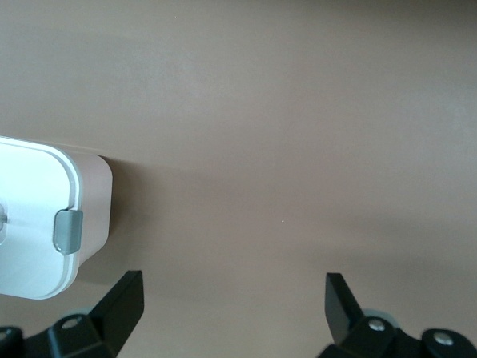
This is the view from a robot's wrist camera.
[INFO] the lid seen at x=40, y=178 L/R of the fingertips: left
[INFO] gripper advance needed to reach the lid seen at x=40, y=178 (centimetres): 29
